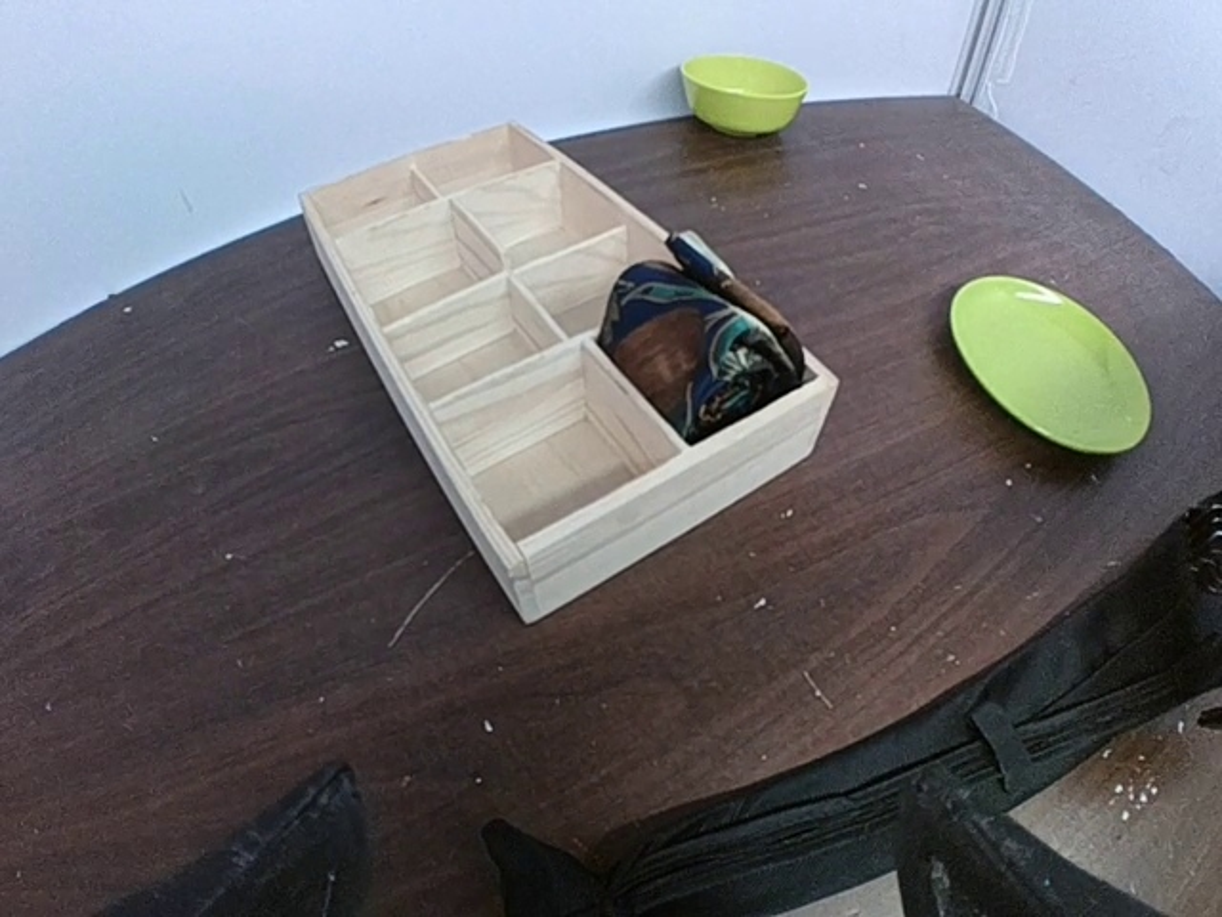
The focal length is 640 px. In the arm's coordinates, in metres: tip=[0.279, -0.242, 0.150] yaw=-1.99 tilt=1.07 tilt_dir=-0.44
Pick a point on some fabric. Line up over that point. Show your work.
Fabric: at (694, 352)
Going straight down, the gripper lands at: (618, 856)
Offset right in the picture ≈ 0.023 m
Offset up in the picture ≈ 0.166 m
Picture right, in the arm's axes = (cos(yaw), sin(yaw)) = (cos(-1.99), sin(-1.99)) = (-0.407, -0.913)
Picture up, in the arm's axes = (-sin(yaw), cos(yaw)) = (0.913, -0.407)
Move = offset right · picture right + offset up · picture up = 0.023 · (-0.407, -0.913) + 0.166 · (0.913, -0.407) = (0.142, -0.089) m
New position = tip + move = (0.279, -0.242) + (0.142, -0.089) = (0.421, -0.331) m
Length of the move = √(0.142² + (-0.089)²) = 0.168 m
Lined up before the move (within 0.02 m)? 0.168 ≥ 0.02, so no
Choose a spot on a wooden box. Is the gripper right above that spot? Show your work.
Wooden box: at (472, 253)
Going straight down, the gripper lands at: (618, 856)
Offset right in the picture ≈ -0.092 m
Offset up in the picture ≈ 0.300 m
Picture right, in the arm's axes = (cos(yaw), sin(yaw)) = (cos(-1.99), sin(-1.99)) = (-0.407, -0.913)
Picture up, in the arm's axes = (-sin(yaw), cos(yaw)) = (0.913, -0.407)
Move = offset right · picture right + offset up · picture up = -0.092 · (-0.407, -0.913) + 0.300 · (0.913, -0.407) = (0.311, -0.038) m
New position = tip + move = (0.279, -0.242) + (0.311, -0.038) = (0.590, -0.280) m
Length of the move = √(0.311² + (-0.038)²) = 0.313 m
Lined up (within 0.02 m)? 0.313 ≥ 0.02, so no
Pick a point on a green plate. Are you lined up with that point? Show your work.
Green plate: at (1041, 354)
Going straight down, the gripper lands at: (618, 856)
Offset right in the picture ≈ 0.271 m
Offset up in the picture ≈ 0.267 m
Picture right, in the arm's axes = (cos(yaw), sin(yaw)) = (cos(-1.99), sin(-1.99)) = (-0.407, -0.913)
Picture up, in the arm's axes = (-sin(yaw), cos(yaw)) = (0.913, -0.407)
Move = offset right · picture right + offset up · picture up = 0.271 · (-0.407, -0.913) + 0.267 · (0.913, -0.407) = (0.133, -0.356) m
New position = tip + move = (0.279, -0.242) + (0.133, -0.356) = (0.412, -0.598) m
Length of the move = √(0.133² + (-0.356)²) = 0.380 m
Lined up (within 0.02 m)? 0.380 ≥ 0.02, so no
